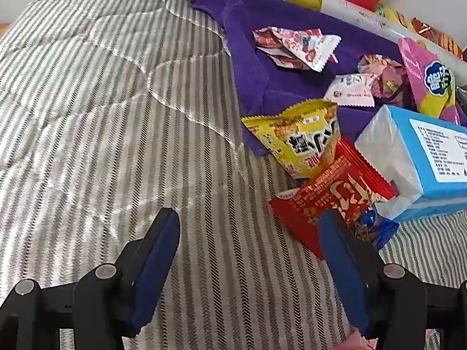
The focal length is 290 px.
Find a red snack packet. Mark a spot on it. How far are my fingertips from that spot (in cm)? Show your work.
Where the fingertips would meet: pixel (248, 215), depth ≈ 13.1 cm
Red snack packet: pixel (348, 185), depth ≈ 18.0 cm
Forward = object depth - fingertip depth = 18.0 - 13.1 = 4.9 cm
Right of the fingertips ≈ 6.4 cm
Down from the fingertips ≈ -0.5 cm
Straight-line distance = √(forward² + right² + down²) = √(4.9² + 6.4² + (-0.5)²) = 8.1 cm
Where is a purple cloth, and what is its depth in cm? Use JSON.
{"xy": [266, 89], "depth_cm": 21.4}
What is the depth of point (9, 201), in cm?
13.3
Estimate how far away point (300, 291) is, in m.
0.17
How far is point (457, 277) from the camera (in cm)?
21.1
